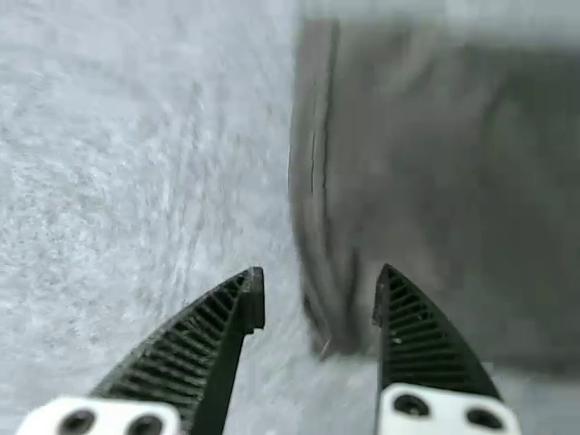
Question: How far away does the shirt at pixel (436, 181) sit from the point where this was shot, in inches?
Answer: Roughly 7.9 inches

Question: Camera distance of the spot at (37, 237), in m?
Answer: Roughly 0.214 metres

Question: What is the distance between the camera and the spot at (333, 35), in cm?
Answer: Roughly 19.7 centimetres

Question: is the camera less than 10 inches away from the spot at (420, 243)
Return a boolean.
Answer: True

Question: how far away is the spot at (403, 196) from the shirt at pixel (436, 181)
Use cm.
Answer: Roughly 1.7 centimetres

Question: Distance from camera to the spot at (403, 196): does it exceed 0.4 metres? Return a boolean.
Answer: False

